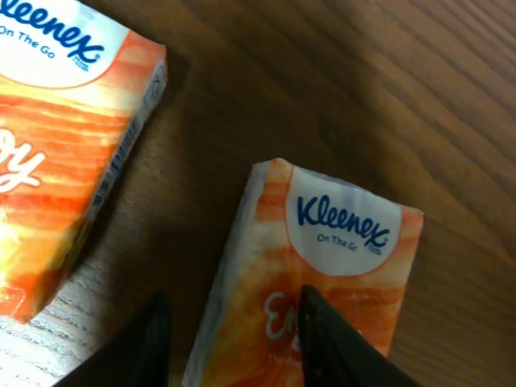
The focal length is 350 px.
gap fingertips the package at [27, 81] (mm):
77
